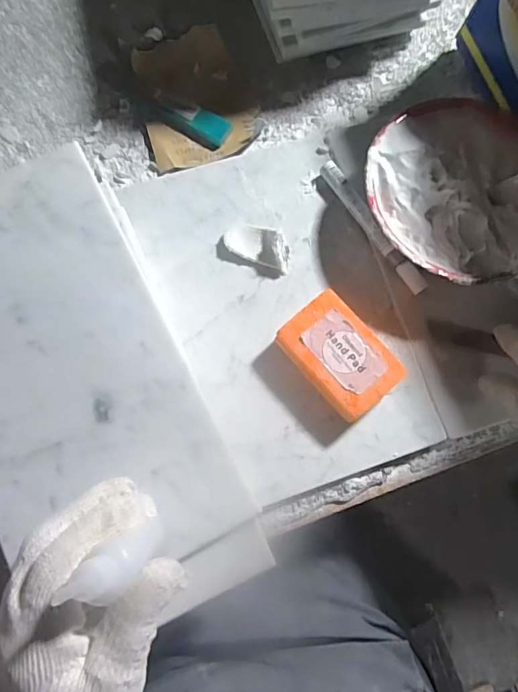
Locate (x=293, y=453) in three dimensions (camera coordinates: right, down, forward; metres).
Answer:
(0.028, 0.087, 0.366)

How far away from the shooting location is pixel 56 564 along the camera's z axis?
209 millimetres

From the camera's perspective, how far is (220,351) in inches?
15.09

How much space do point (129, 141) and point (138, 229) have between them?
3.94 inches

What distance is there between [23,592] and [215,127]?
15.91 inches

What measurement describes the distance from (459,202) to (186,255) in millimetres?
235

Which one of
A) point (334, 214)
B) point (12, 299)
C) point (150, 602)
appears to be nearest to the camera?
point (150, 602)

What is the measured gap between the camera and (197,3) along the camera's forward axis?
485 mm

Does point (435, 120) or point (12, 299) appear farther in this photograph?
point (435, 120)

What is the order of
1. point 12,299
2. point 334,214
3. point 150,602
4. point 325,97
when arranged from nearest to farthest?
1. point 150,602
2. point 12,299
3. point 334,214
4. point 325,97

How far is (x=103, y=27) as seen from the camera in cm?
47.7

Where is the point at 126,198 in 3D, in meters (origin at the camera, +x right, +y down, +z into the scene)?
(-0.122, -0.135, 0.417)

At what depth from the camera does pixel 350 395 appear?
0.35m

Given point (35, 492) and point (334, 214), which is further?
point (334, 214)

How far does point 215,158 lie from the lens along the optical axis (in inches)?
17.20

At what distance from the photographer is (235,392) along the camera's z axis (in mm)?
374

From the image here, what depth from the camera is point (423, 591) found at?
42.18 inches

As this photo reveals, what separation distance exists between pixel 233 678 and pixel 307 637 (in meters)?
0.07

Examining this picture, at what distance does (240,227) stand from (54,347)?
18.8 centimetres

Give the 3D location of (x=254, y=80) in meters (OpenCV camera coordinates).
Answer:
(-0.004, -0.270, 0.463)

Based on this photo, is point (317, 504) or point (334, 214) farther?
point (334, 214)

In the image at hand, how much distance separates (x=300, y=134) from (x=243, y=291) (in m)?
0.18

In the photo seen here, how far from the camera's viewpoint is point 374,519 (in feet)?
3.64
